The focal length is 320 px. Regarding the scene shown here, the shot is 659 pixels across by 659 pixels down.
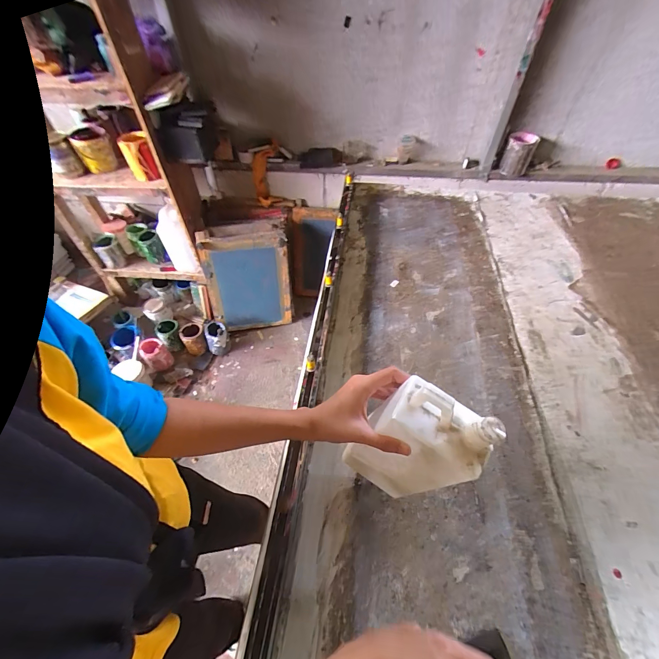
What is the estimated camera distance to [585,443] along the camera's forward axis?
0.503m

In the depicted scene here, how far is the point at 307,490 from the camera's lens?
0.472 metres

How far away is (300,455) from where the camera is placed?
0.466 meters

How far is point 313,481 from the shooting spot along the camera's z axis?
477 millimetres

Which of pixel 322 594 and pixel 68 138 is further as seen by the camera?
pixel 68 138

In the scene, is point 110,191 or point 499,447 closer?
point 499,447

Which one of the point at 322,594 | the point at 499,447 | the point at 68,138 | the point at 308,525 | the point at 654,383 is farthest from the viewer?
the point at 68,138

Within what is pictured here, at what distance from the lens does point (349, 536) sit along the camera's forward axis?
0.429m

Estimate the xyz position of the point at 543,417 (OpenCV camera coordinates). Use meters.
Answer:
(0.352, 0.145, 0.531)

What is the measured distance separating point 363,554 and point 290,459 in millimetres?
151

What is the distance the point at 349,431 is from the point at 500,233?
29.88 inches

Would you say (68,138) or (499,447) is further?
(68,138)

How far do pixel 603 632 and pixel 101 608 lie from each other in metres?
0.514

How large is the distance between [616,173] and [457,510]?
1.697m

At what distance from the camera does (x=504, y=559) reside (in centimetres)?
41.2

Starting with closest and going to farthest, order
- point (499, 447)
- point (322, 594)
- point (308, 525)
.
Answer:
1. point (322, 594)
2. point (308, 525)
3. point (499, 447)

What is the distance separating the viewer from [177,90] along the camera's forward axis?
1.060 metres

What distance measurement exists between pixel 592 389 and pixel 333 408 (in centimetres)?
49.8

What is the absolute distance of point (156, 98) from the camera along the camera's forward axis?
102.6 cm

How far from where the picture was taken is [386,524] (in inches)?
17.27

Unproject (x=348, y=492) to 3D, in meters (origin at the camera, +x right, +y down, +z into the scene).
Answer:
(0.027, 0.234, 0.462)

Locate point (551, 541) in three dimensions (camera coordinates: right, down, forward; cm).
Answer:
(29.2, 27.8, 42.3)

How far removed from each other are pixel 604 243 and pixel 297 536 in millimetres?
973
